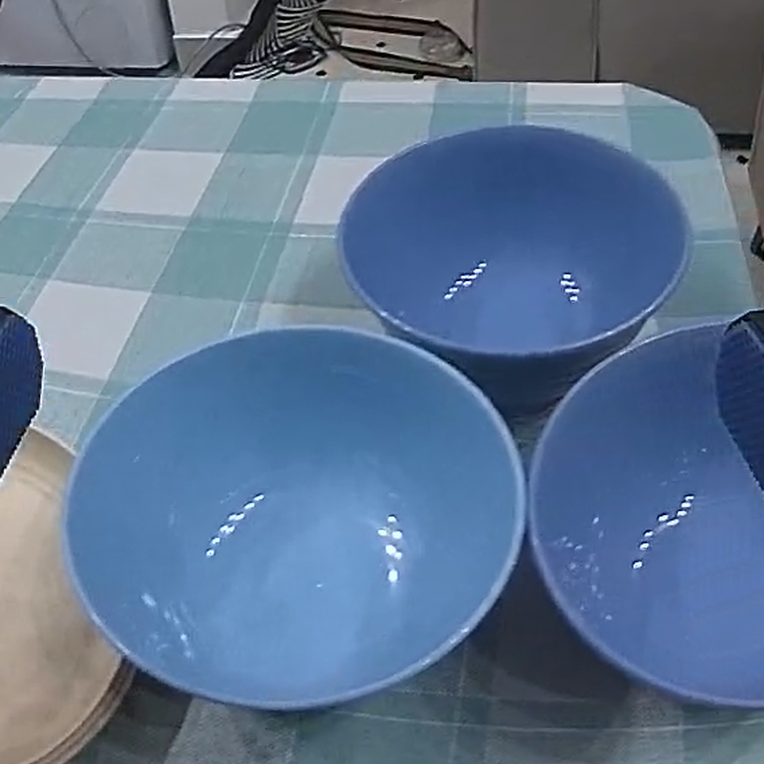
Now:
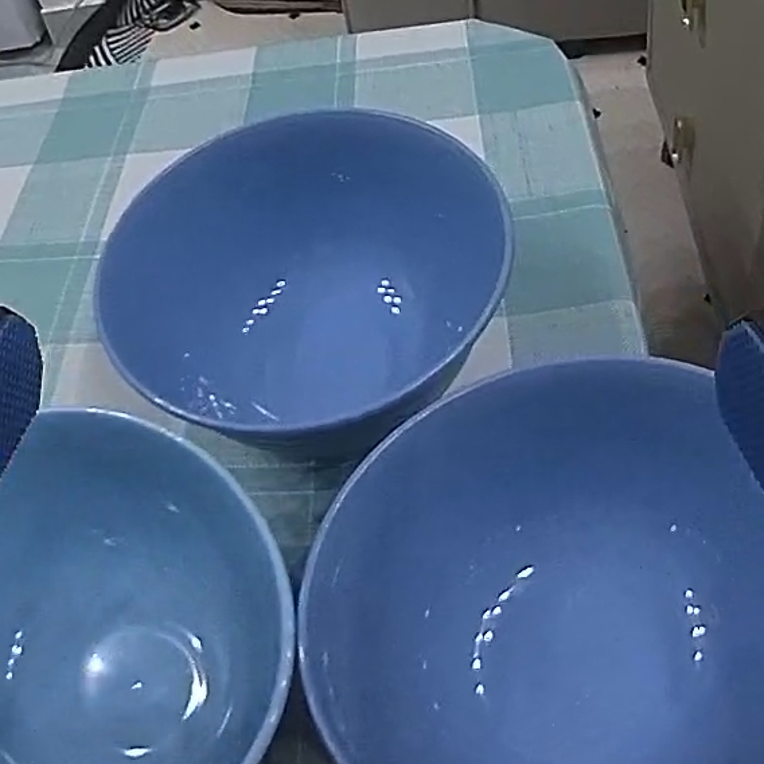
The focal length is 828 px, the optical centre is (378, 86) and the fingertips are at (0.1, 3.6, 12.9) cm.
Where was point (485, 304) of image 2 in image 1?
[649, 303]
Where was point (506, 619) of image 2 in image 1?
[654, 547]
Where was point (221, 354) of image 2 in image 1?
[421, 317]
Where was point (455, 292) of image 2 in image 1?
[622, 292]
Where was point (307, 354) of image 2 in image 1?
[490, 328]
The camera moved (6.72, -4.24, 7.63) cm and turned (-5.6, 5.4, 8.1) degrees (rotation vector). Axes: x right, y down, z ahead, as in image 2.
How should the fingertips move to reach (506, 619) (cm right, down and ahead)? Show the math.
In image 1: (654, 547)
Lens distortion: too large to triangulate
Depth ≈ 24.4 cm
Right of the camera ≈ 4.5 cm
Down from the camera ≈ 18.7 cm
Offset = (right, down, depth) - fingertips = (4.5, 18.7, 24.4) - (0.1, 3.6, 12.9) = (4.4, 15.1, 11.5) cm
Between the fingers? no
